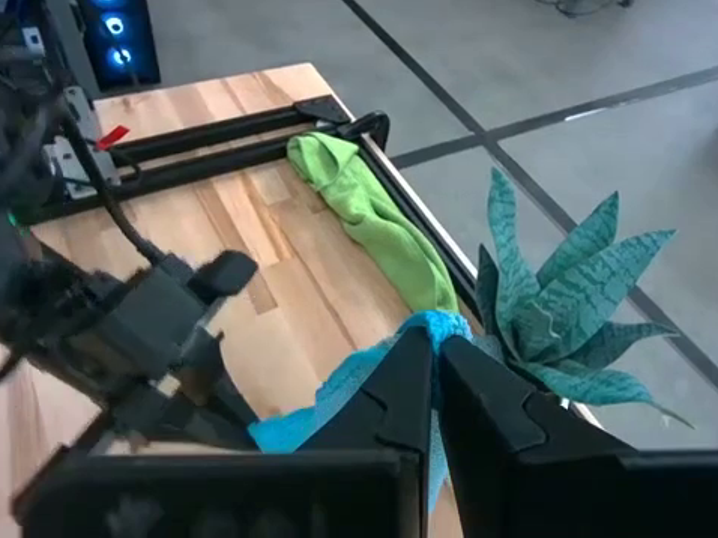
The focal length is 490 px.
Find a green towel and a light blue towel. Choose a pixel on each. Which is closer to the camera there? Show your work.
Green towel: pixel (331, 167), depth ≈ 58.7 cm
Light blue towel: pixel (281, 433), depth ≈ 30.0 cm
Compare the depths: 30.0 < 58.7
Answer: light blue towel
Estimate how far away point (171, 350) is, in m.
0.251
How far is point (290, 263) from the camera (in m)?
0.543
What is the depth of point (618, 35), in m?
3.006
